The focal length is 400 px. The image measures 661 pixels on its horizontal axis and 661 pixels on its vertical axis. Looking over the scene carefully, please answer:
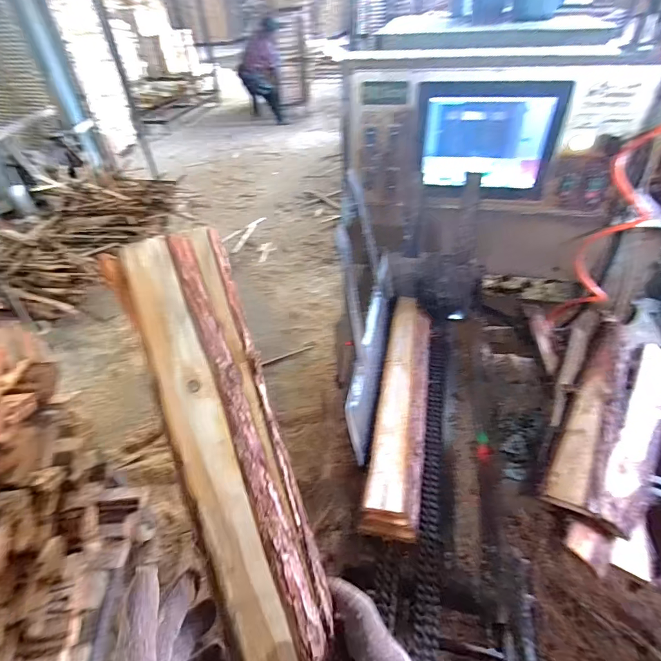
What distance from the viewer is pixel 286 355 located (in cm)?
212.8

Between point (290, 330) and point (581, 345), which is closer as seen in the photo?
point (581, 345)

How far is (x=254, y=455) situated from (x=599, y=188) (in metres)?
0.869

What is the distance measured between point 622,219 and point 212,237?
0.886 m

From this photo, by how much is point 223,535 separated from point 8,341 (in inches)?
28.65

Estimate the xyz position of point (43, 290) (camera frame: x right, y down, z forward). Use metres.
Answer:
(-1.625, -0.228, 2.279)

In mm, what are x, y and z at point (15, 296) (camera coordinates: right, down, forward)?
(-1725, -189, 2207)

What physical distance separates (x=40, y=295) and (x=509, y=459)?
2.534 m

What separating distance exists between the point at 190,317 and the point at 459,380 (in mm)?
657

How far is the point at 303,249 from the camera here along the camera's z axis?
9.553ft

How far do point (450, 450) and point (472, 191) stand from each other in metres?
0.480

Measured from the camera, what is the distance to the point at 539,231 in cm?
101.5

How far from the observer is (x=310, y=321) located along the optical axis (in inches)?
95.90

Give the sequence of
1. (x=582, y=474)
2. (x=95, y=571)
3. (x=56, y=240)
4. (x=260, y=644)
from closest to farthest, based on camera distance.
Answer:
1. (x=260, y=644)
2. (x=582, y=474)
3. (x=95, y=571)
4. (x=56, y=240)

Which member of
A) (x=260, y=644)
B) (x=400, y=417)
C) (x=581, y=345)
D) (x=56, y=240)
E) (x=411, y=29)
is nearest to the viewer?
(x=260, y=644)

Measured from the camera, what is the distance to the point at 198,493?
13.31 inches

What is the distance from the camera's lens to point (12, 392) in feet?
2.688

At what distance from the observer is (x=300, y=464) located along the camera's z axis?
169.6cm

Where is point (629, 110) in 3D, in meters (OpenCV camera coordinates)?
(0.544, -0.401, 0.734)

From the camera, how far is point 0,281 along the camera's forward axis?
2.186 m

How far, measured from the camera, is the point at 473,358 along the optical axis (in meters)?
0.908

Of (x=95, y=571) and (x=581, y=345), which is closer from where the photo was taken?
(x=581, y=345)

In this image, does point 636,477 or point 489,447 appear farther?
point 489,447
